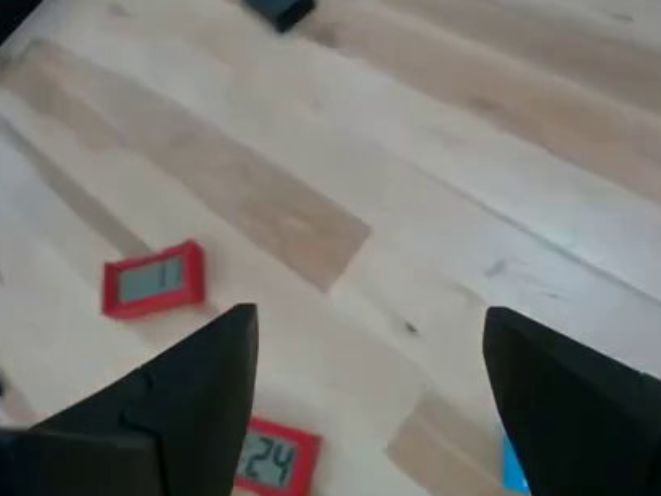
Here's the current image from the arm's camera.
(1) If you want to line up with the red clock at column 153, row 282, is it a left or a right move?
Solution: left
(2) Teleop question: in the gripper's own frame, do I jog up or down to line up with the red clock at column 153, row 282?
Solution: down
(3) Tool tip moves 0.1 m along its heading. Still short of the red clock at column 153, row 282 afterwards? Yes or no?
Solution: yes
